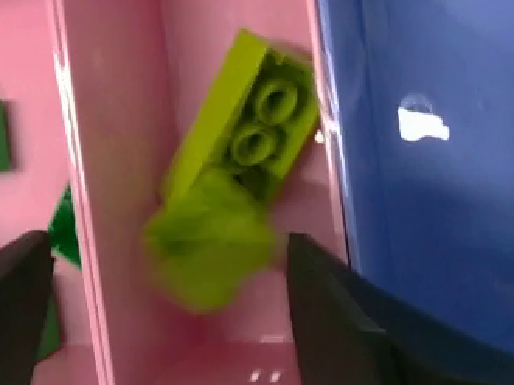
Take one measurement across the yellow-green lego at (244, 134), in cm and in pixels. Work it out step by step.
Actual span ≈ 3.6 cm
Edge pixels: (200, 111), (295, 160)
Span in pixels = √((295 - 200)² + (160 - 111)²) = 107 px
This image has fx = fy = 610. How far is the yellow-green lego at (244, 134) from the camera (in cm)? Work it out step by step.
Distance = focal length × actual span / span in pixels = 610 × 3.6 / 107 = 20.5 cm
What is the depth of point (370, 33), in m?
0.207
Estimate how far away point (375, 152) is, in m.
0.200
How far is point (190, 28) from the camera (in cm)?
23.2
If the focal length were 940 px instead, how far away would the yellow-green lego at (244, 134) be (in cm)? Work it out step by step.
Distance = focal length × actual span / span in pixels = 940 × 3.6 / 107 = 31.6 cm
